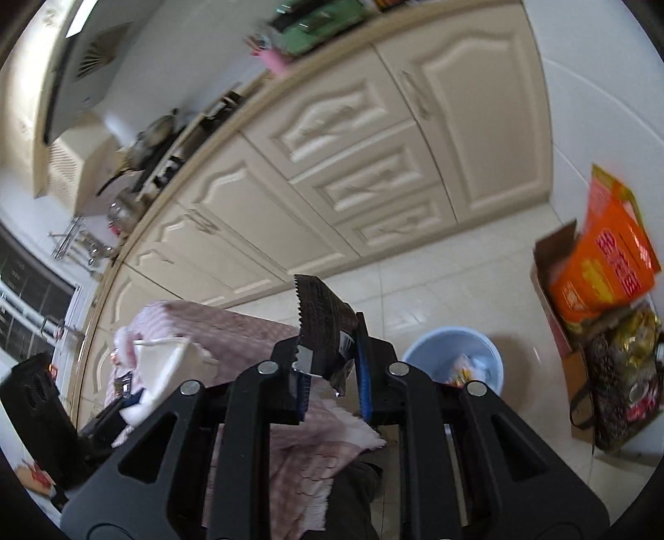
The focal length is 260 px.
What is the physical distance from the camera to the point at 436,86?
472 millimetres

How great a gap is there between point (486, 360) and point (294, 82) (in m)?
0.866

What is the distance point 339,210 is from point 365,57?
49.1 cm

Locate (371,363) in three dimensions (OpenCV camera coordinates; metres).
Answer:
(0.013, 0.037, 0.083)

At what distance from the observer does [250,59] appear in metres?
0.843

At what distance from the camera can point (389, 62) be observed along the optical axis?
44.0 centimetres

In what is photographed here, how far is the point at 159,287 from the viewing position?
1.346 m

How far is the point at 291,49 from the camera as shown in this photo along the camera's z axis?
539 mm

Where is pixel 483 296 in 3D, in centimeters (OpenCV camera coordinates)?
(50.6, 13.7, 75.2)

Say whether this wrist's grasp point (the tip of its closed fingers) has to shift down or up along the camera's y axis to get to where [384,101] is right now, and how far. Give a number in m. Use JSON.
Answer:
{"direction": "up", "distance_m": 0.405}

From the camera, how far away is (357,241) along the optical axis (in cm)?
95.9

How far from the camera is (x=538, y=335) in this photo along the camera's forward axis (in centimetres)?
57.1

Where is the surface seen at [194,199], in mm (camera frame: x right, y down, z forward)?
(-490, -199, 794)

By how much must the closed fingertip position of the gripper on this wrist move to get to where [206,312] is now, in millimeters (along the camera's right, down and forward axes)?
(-278, 85, 372)

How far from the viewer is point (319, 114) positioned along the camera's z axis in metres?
0.560

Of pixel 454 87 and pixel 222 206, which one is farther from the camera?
pixel 222 206

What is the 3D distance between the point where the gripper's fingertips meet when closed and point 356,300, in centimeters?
93.5

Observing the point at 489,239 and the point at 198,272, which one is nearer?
the point at 489,239

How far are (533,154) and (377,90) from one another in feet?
1.741

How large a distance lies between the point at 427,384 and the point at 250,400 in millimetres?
53

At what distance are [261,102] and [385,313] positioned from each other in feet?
2.663

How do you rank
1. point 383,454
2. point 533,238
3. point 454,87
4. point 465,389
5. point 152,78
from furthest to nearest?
point 152,78 → point 533,238 → point 383,454 → point 454,87 → point 465,389

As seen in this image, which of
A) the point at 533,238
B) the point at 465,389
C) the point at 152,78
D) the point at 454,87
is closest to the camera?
the point at 465,389

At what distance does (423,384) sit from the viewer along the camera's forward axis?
0.069 meters

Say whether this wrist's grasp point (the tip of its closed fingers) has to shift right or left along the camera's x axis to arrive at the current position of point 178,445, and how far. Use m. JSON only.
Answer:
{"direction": "left", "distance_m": 0.040}

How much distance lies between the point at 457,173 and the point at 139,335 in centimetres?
90.9

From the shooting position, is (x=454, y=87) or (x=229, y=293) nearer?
(x=454, y=87)
